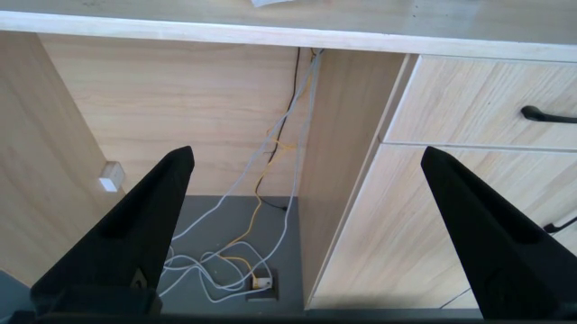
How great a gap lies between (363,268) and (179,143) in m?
0.791

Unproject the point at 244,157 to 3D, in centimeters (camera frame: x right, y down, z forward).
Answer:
(-17.5, -4.9, 119.6)

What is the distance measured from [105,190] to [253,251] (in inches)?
24.65

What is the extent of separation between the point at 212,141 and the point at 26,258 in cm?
63.4

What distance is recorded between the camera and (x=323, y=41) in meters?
0.290

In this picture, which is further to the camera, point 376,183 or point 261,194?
point 261,194

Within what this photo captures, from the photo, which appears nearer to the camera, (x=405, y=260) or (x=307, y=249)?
(x=405, y=260)

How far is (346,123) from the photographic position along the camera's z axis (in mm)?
574

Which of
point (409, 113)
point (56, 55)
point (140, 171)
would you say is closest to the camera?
point (409, 113)

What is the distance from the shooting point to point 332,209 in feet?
2.197

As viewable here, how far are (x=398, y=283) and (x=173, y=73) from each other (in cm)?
88.8

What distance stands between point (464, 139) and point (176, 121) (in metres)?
0.923

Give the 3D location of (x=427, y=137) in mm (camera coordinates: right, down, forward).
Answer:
(180, -42, 396)

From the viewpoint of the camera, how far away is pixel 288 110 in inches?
40.22

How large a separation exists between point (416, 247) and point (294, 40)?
53.2 centimetres

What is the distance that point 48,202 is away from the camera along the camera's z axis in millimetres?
896

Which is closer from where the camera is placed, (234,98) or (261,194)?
(234,98)

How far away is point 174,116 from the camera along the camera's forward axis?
1.047 meters

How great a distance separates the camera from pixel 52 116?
2.940 feet

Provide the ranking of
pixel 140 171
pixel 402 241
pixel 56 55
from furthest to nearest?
pixel 140 171 → pixel 56 55 → pixel 402 241

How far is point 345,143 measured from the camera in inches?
22.55

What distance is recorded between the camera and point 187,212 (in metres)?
1.326

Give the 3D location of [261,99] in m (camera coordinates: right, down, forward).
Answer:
(-0.090, -0.230, 0.994)
